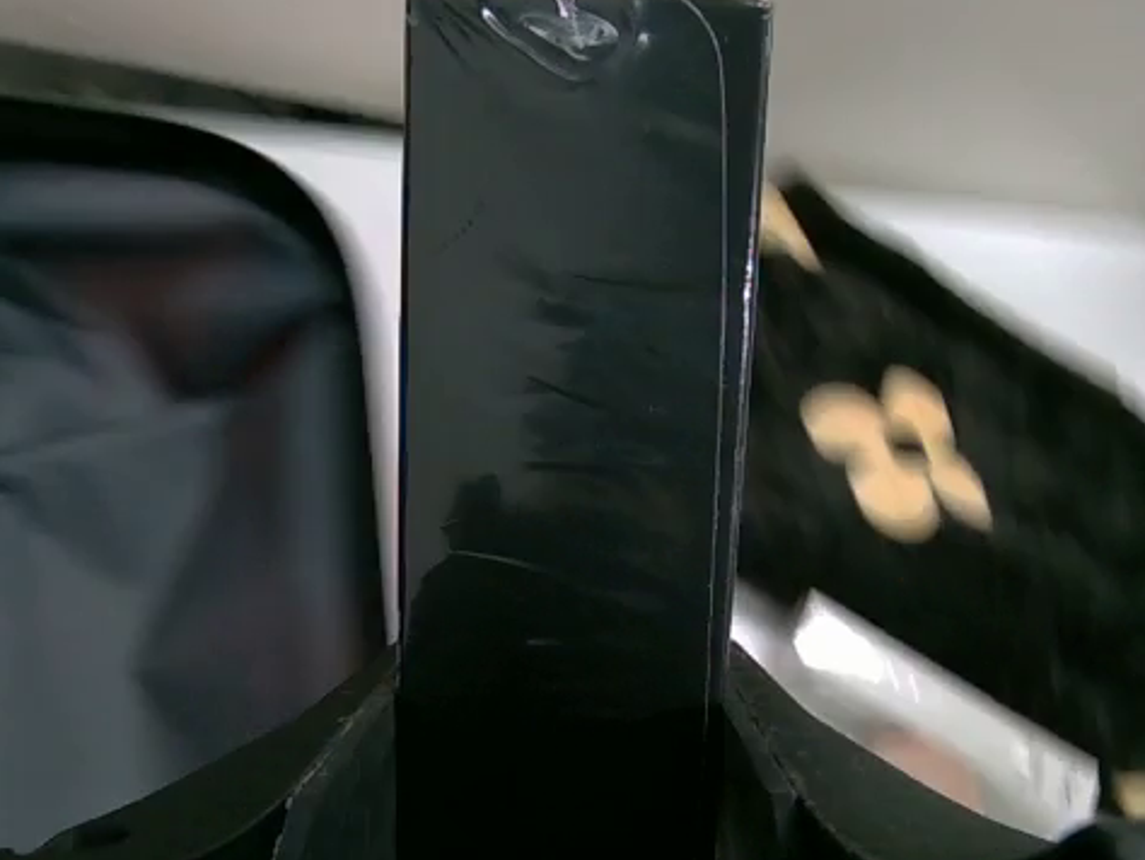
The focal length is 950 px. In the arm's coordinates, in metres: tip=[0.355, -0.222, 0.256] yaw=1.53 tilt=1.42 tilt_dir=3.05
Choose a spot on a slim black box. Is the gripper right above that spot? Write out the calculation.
Slim black box: at (576, 373)
Going straight down, the gripper lands at: (563, 655)
Error right in the picture ≈ -0.012 m
Error up in the picture ≈ 0.010 m
Picture right, in the arm's axes = (cos(yaw), sin(yaw)) = (cos(1.53), sin(1.53)) = (0.041, 0.999)
Picture up, in the arm's axes = (-sin(yaw), cos(yaw)) = (-0.999, 0.041)
Move = error right × picture right + error up × picture up = -0.012 × (0.041, 0.999) + 0.010 × (-0.999, 0.041) = (-0.010, -0.012) m
Goal = tip + move = (0.355, -0.222) + (-0.010, -0.012) = (0.345, -0.234) m
Distance to move = √((-0.010)² + (-0.012)²) = 0.016 m
Lined up (within 0.02 m)? 0.016 < 0.02, so yes
